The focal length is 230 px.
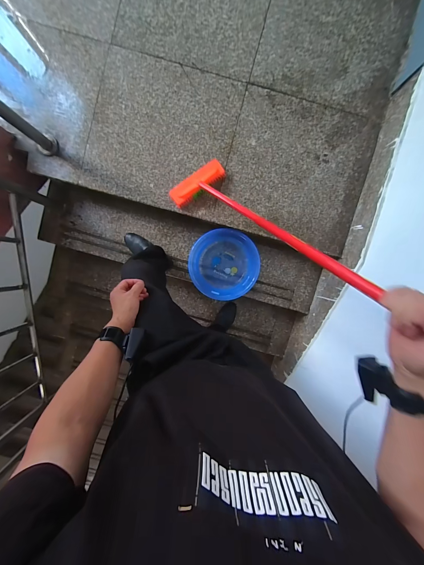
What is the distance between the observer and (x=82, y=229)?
44.70 inches

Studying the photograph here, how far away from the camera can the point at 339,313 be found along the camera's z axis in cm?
95.9

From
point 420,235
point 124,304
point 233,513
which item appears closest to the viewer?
point 233,513

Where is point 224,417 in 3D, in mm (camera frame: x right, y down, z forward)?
(17, 182, 316)

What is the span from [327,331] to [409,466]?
729 mm

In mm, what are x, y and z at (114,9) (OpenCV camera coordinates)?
(-391, -1101, 939)

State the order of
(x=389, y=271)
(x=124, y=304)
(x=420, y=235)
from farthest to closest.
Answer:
(x=389, y=271), (x=420, y=235), (x=124, y=304)

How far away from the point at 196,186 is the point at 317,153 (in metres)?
0.537

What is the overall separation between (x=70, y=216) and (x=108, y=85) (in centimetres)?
58.1

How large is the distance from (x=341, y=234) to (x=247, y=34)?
90.2 centimetres

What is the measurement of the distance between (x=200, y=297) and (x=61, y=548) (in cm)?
114.9

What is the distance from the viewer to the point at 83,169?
3.258ft

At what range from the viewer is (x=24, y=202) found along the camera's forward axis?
3.536 ft

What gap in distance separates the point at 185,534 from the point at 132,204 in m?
1.161

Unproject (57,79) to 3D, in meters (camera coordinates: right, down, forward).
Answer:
(-0.640, -0.841, 0.966)

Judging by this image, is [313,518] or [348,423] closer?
[313,518]

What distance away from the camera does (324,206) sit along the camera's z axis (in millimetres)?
1000

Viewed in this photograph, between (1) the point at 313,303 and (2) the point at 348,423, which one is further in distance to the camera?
(1) the point at 313,303

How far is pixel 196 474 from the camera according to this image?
0.216 metres

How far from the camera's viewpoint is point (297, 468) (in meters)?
0.249

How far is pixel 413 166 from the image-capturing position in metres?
0.757

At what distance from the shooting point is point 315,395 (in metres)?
1.027

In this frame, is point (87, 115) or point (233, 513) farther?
point (87, 115)
